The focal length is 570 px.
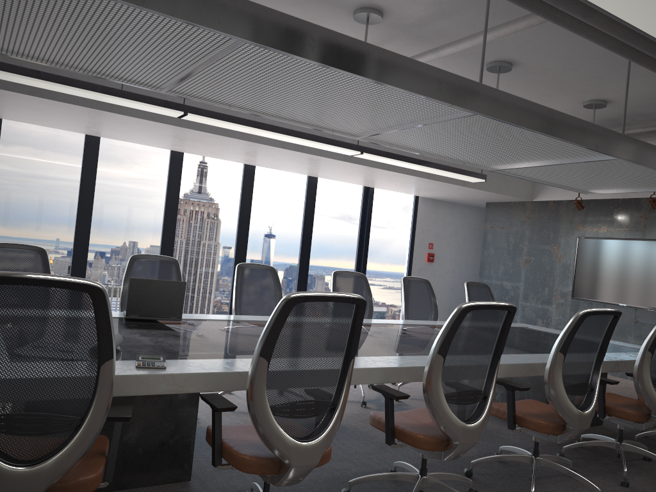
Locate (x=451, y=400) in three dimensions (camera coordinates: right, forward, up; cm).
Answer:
(61, 280, -76)

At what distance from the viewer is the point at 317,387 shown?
245cm

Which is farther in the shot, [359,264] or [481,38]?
[359,264]

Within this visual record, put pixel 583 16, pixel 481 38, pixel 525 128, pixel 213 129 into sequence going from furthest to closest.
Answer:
pixel 213 129 → pixel 481 38 → pixel 525 128 → pixel 583 16

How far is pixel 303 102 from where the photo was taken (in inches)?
151

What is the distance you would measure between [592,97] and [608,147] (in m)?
2.29

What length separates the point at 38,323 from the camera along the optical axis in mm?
1849

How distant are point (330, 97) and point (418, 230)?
23.6ft

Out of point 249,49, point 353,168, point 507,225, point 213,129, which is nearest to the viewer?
point 249,49

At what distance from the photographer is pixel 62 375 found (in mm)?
1918

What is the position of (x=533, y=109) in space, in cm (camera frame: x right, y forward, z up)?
(141, 388, 93)

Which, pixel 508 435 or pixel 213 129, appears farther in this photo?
pixel 213 129

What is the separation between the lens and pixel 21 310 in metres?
1.81

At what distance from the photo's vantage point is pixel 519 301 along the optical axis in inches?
374

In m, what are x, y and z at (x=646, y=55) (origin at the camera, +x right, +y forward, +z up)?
(2.11, 3.76, 1.26)

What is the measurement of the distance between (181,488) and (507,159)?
3748mm

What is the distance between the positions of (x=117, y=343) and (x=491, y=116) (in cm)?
262

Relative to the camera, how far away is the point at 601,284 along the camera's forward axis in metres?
8.20

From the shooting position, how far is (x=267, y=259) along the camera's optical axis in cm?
906

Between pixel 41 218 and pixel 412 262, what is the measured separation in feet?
20.5

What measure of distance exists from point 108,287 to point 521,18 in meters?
6.13

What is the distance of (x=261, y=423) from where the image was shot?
2236 mm
